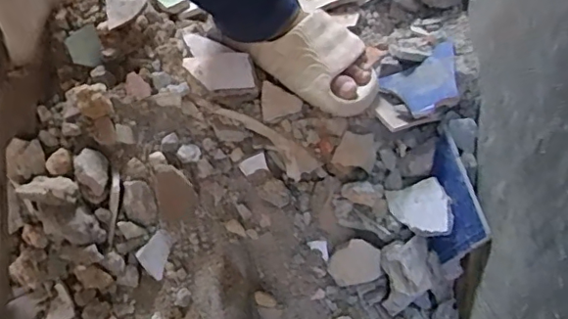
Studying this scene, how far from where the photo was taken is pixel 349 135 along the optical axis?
0.751 m

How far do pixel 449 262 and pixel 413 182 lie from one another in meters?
0.114

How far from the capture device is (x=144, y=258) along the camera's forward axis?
75.6cm

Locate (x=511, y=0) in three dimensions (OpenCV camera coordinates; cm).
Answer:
(27.3, -19.1, 66.5)

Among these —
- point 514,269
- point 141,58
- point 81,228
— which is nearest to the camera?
point 514,269

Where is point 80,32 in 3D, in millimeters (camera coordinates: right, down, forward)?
(-291, -181, 789)

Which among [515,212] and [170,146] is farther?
[170,146]

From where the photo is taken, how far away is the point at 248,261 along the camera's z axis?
0.795m

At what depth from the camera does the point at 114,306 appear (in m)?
0.758

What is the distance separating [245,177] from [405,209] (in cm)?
22.8

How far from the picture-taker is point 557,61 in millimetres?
517

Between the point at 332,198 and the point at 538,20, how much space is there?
347mm

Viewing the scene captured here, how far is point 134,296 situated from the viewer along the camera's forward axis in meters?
0.764

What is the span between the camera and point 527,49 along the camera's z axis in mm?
596

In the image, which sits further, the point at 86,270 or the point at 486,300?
the point at 86,270

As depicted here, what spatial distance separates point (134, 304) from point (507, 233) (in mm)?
491

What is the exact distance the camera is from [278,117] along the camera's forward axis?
2.485 feet

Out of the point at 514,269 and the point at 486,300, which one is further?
the point at 486,300

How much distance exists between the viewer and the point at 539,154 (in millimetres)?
530

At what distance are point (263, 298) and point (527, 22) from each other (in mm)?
483

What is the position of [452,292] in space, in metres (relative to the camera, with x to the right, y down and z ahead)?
(0.234, 0.184, 0.768)

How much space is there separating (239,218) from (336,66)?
0.253 m

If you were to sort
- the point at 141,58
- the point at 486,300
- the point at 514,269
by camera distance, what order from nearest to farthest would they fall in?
the point at 514,269 < the point at 486,300 < the point at 141,58
